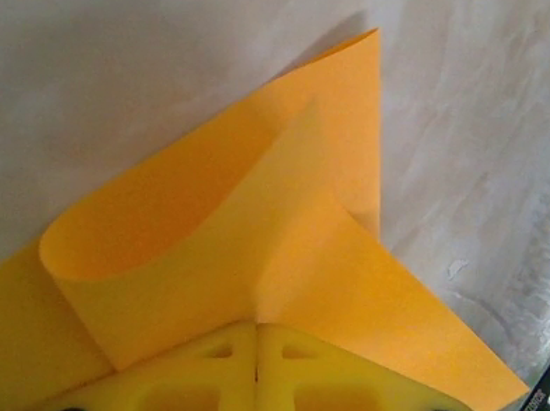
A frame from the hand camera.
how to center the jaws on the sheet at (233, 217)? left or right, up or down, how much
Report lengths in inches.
left 0.1 inches and up 1.2 inches
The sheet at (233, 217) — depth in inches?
3.0 inches
